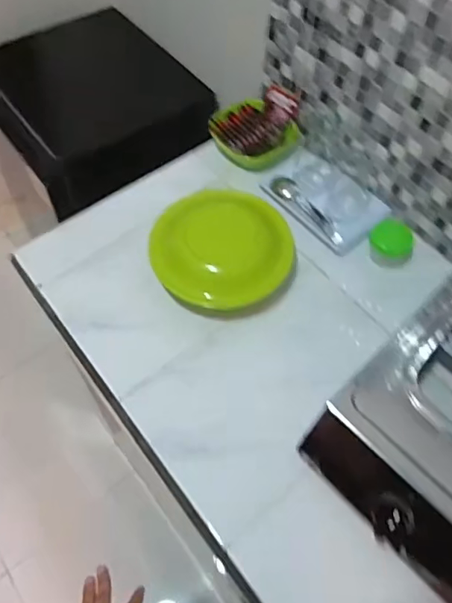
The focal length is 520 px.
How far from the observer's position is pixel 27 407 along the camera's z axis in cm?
162.3

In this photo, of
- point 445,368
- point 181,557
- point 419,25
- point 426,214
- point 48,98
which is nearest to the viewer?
point 419,25

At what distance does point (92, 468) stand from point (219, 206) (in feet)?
3.260

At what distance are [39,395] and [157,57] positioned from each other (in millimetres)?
1083

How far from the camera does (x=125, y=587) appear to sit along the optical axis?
1.411 m

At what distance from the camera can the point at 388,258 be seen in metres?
0.905

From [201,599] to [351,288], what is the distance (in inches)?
37.76

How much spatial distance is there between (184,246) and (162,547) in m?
0.925

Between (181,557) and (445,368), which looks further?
(181,557)

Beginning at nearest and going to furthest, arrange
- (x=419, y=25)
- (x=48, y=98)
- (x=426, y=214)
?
(x=419, y=25)
(x=426, y=214)
(x=48, y=98)

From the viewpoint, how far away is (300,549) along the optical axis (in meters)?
0.724

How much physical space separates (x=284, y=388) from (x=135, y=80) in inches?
46.92

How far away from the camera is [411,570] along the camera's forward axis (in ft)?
2.194

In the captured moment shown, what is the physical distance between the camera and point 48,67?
60.24 inches

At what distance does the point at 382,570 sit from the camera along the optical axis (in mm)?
682

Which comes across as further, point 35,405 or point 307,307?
point 35,405

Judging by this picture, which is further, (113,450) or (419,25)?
(113,450)

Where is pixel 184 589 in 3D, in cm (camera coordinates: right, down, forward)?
(-10.3, 72.2, 140.8)

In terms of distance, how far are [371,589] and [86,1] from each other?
153.7 centimetres

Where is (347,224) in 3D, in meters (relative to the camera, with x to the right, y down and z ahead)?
(0.227, -0.148, 0.964)

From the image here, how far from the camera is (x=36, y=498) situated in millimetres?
1535

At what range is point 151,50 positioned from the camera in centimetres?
152.6

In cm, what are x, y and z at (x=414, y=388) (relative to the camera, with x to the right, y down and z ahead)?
(24.3, 10.8, 68.5)
